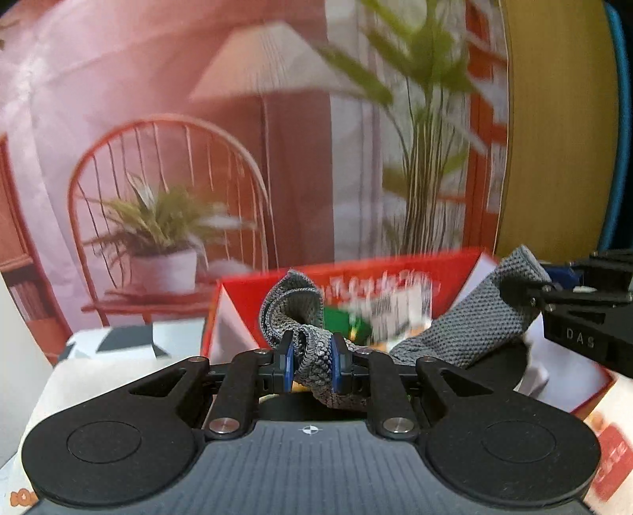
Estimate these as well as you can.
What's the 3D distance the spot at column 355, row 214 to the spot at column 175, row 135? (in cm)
about 34.3 cm
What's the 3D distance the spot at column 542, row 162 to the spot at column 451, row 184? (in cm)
about 23.7 cm
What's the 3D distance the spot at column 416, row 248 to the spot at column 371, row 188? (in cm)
about 16.6 cm
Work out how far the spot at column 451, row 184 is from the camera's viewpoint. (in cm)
about 51.6 cm
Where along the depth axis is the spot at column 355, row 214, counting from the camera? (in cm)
about 52.9 cm
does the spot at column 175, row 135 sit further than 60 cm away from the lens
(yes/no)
no
